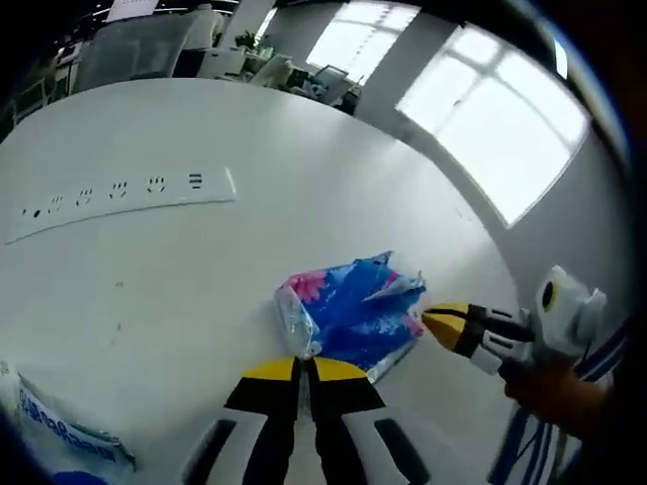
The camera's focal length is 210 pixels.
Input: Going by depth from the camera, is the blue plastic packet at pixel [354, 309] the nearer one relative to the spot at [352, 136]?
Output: Yes.
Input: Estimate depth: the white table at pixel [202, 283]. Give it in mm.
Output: 140 millimetres.
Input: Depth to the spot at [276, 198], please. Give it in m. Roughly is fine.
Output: 0.22 metres.
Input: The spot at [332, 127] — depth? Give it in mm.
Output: 421 millimetres.
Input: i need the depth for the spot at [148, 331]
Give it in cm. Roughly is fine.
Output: 10 centimetres.
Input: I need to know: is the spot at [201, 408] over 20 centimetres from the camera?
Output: No.
